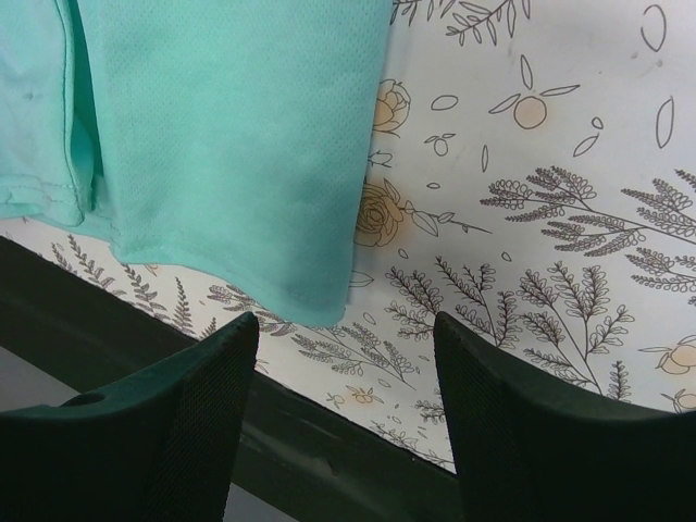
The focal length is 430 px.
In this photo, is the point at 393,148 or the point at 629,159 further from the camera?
the point at 393,148

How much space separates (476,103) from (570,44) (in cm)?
2.8

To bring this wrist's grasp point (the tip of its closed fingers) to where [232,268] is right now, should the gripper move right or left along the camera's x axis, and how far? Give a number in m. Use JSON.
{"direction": "left", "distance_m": 0.050}

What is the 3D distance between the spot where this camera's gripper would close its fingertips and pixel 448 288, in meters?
0.044

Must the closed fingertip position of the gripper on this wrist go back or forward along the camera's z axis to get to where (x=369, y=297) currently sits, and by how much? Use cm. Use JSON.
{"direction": "forward", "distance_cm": 3.1}

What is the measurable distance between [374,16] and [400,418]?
0.170 metres

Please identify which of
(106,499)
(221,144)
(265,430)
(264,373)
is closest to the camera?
(106,499)

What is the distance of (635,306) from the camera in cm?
14.1

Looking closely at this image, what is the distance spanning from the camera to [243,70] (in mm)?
151

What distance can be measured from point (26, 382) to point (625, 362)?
0.423 metres

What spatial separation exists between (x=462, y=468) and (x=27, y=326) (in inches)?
12.80

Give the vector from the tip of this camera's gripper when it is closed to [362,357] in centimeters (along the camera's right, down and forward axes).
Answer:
(0.8, 2.3, 4.8)

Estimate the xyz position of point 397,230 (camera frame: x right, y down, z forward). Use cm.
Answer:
(1.8, -1.3, 16.0)

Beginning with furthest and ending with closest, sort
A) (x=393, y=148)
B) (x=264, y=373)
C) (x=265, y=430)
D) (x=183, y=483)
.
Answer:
(x=265, y=430) > (x=264, y=373) > (x=393, y=148) > (x=183, y=483)

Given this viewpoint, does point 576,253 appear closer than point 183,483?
No

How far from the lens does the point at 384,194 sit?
155mm

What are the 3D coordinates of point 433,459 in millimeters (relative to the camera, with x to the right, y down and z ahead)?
(43, 97, 214)

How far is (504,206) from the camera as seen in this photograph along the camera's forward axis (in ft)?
0.464

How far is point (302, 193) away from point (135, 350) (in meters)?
0.180

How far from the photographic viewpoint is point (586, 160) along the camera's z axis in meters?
0.126

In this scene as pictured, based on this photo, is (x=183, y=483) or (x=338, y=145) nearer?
(x=183, y=483)

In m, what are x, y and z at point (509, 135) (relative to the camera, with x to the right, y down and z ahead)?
(0.049, -0.040, 0.131)

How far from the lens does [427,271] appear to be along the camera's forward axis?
0.164m

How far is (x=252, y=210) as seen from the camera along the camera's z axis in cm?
16.8

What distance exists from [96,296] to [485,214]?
0.751 feet

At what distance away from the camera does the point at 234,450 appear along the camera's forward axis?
0.120 meters

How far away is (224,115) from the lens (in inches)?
6.41
